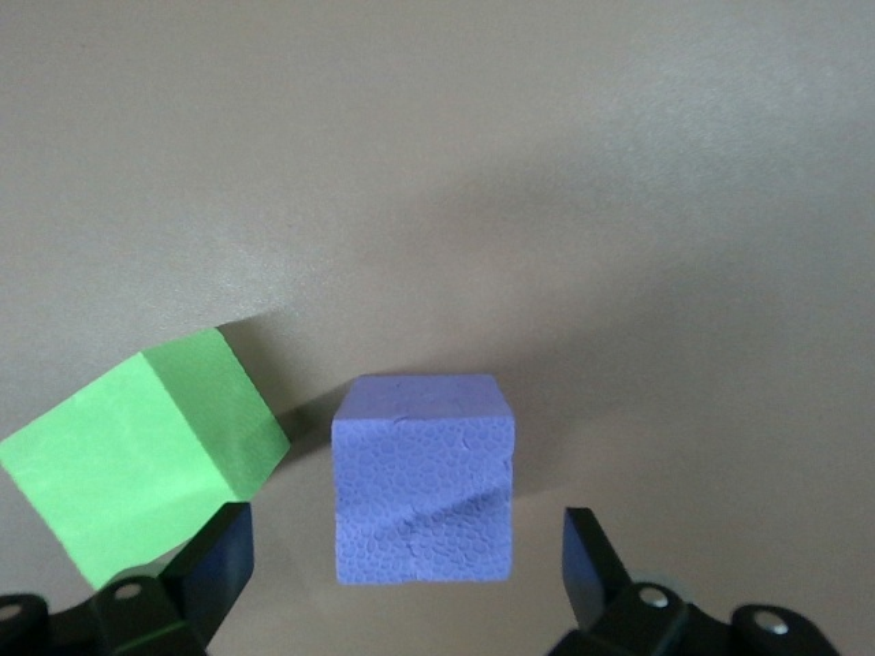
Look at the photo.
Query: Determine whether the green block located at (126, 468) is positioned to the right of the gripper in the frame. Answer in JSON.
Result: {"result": false}
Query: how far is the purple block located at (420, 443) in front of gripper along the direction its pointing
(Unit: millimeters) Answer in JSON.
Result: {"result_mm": 8}
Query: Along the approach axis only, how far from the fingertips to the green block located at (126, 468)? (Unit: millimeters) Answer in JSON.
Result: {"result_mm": 6}
